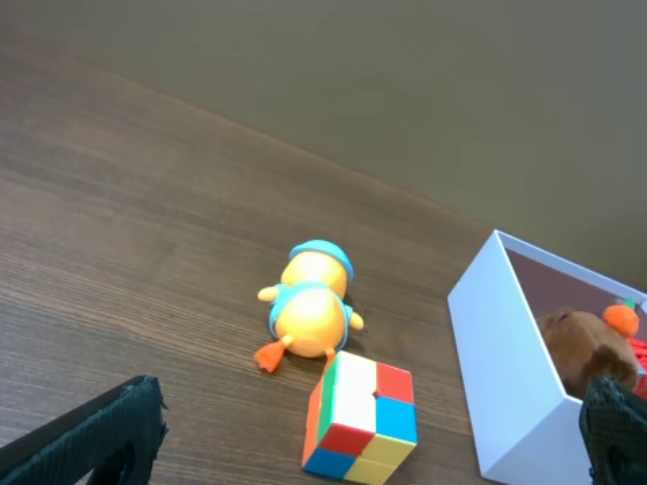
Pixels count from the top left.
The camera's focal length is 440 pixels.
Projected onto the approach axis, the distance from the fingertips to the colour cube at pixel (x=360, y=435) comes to 3.5 in.
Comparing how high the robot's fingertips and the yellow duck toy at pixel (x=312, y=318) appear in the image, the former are lower.
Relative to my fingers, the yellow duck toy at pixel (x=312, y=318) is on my left.
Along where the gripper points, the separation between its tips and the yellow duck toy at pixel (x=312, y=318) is 6.6 in.
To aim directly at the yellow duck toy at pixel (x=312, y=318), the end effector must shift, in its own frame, down.
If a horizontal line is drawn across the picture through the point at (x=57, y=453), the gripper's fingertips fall above it.
